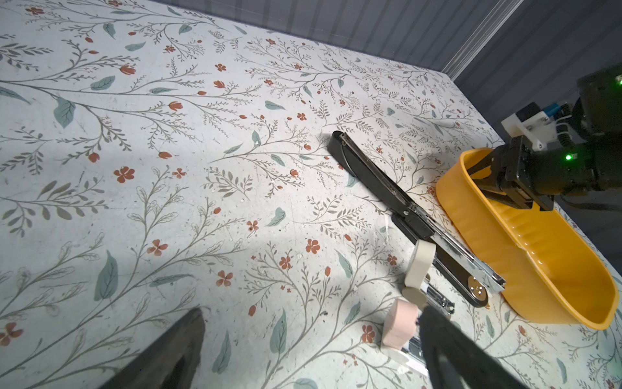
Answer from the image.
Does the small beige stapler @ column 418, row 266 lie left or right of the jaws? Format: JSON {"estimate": "right"}
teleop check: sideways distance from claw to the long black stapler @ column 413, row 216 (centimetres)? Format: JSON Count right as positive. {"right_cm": 13.7}
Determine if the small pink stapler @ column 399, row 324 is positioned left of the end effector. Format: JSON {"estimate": false}
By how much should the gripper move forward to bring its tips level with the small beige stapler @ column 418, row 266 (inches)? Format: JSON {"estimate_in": 3.8}
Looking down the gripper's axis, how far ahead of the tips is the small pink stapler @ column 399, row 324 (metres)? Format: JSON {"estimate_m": 0.043}
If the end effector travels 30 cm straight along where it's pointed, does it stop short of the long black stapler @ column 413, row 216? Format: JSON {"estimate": false}
